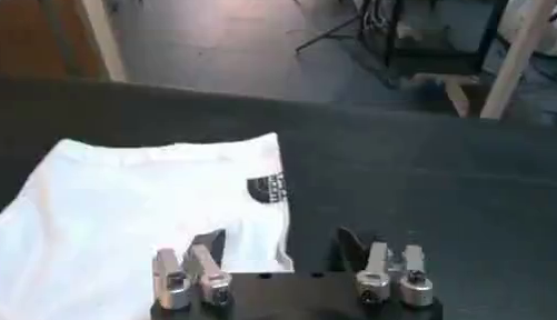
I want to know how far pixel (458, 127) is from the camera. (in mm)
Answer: 316
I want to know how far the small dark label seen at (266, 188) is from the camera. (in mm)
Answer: 257
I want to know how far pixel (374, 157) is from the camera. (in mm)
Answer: 284
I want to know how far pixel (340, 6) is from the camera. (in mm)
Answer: 2973
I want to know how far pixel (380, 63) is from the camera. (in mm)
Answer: 2209
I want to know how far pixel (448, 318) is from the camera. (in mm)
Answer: 193
